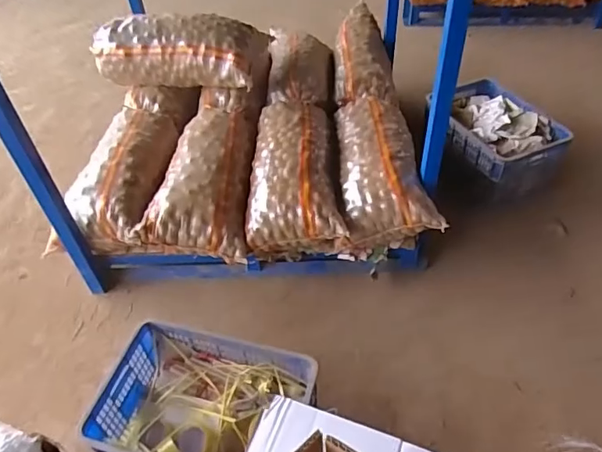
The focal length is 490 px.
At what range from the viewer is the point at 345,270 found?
1884 millimetres

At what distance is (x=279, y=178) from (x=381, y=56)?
0.981 metres

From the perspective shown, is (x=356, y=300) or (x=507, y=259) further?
(x=507, y=259)

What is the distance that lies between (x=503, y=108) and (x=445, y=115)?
2.566 feet

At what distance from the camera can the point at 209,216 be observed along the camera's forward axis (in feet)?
5.287

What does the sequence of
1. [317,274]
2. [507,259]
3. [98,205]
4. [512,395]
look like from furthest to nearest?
[507,259] > [317,274] > [98,205] > [512,395]

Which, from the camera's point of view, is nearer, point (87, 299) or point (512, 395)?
point (512, 395)

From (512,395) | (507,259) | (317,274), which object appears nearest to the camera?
(512,395)

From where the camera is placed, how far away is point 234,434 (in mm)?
1306

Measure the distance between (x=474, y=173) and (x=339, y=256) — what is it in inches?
30.16

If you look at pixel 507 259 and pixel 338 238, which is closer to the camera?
pixel 338 238

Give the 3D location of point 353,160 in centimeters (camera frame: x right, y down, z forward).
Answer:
(18.7, -23.1, 172.9)

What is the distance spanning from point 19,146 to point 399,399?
131.4 cm

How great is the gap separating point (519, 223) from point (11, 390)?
197.7cm

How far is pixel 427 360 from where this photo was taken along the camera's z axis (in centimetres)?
160.7

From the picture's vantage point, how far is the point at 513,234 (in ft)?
6.692

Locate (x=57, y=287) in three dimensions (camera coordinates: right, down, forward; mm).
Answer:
(-934, 235, 1870)

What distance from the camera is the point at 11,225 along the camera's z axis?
6.858 feet

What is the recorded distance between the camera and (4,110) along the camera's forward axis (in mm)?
1262

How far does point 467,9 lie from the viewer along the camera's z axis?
1234 mm

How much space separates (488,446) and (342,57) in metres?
1.659

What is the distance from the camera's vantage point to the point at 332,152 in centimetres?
187.4

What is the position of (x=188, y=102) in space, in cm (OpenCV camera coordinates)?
(-49.9, -54.8, 216.9)
